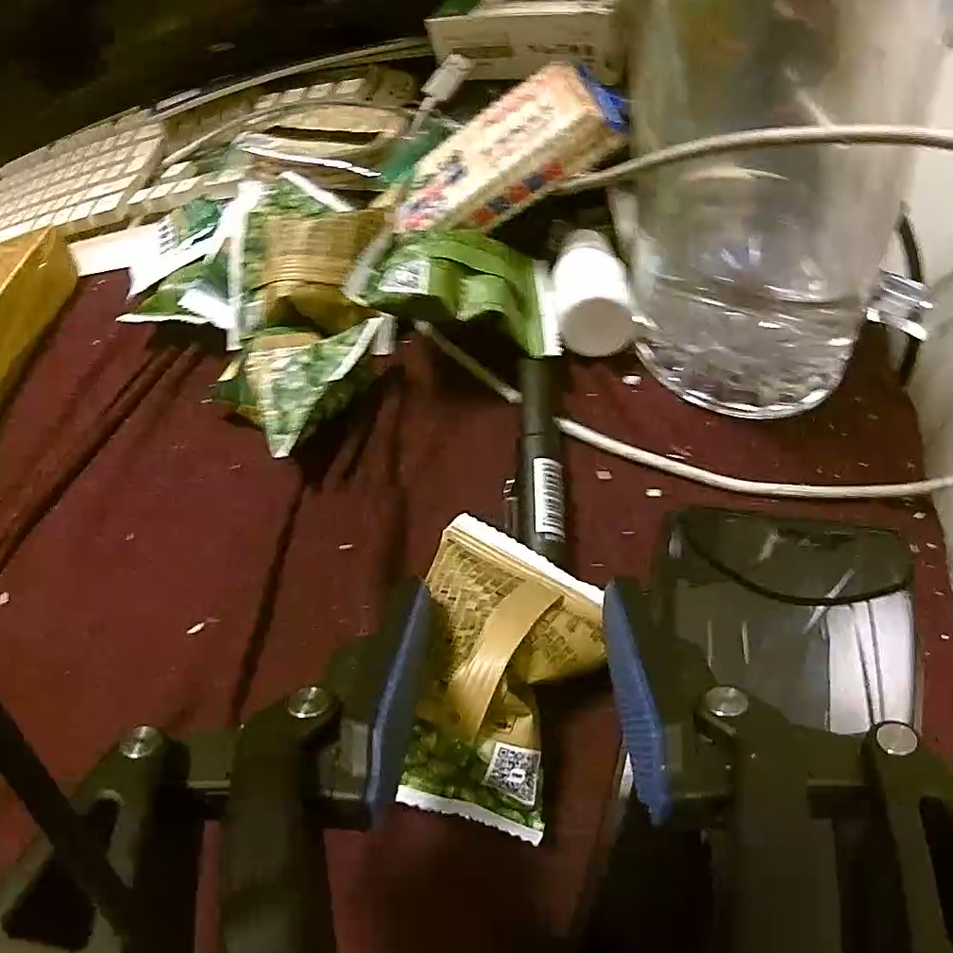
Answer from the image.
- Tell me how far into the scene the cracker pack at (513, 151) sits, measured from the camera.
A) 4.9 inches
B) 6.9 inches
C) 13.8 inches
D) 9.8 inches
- B)
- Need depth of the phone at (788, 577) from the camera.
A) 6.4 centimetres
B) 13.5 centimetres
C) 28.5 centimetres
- B)
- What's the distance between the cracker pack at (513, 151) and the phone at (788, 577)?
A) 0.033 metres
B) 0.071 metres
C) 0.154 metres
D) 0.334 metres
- C)
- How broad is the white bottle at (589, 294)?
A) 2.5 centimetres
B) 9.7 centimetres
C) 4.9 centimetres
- A)
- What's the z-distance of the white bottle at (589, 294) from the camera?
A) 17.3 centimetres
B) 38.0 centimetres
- A)
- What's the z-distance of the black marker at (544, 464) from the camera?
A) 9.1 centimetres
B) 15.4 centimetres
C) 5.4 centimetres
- B)
